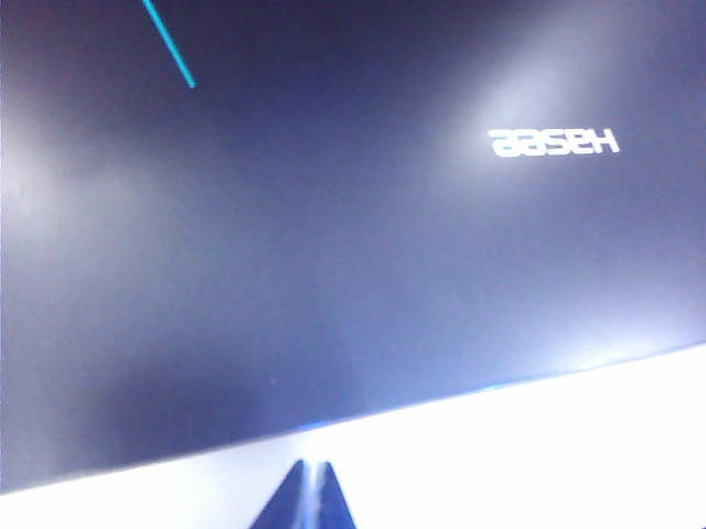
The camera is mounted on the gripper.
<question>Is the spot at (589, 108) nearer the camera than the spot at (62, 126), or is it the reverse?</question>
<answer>The spot at (62, 126) is the nearer one.</answer>
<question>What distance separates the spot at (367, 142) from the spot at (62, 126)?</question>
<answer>Around 8.1 centimeters.</answer>
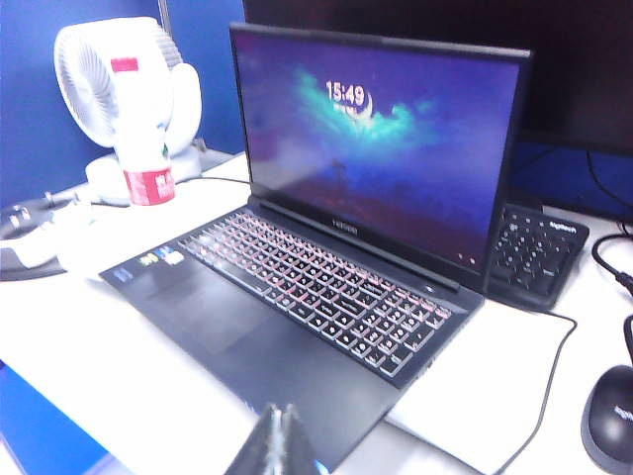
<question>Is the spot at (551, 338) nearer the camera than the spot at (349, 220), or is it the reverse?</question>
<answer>The spot at (551, 338) is the nearer one.</answer>
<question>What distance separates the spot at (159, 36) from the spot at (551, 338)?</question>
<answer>Around 76.4 centimeters.</answer>
